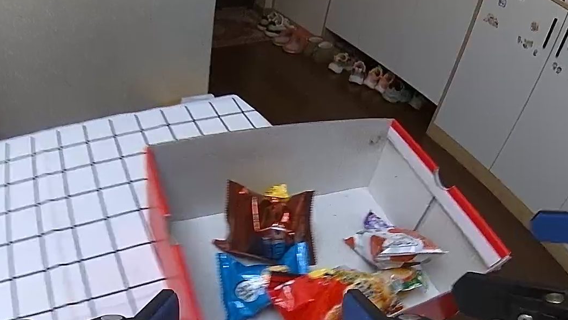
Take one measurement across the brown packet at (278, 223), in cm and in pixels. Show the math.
Actual size ≈ 7.9 cm
Edge pixels: (227, 219), (310, 227)
Size in pixels = √((310 − 227)² + (227 − 219)²) = 83 px
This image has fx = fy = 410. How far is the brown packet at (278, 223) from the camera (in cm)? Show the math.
Depth = focal length × actual size / size in pixels = 410 × 7.9 / 83 = 39.0 cm
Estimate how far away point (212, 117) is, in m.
0.577
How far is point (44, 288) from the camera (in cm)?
34.9
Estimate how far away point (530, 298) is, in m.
0.118
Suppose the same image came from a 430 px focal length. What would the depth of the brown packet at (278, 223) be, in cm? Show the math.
Depth = focal length × actual size / size in pixels = 430 × 7.9 / 83 = 40.9 cm
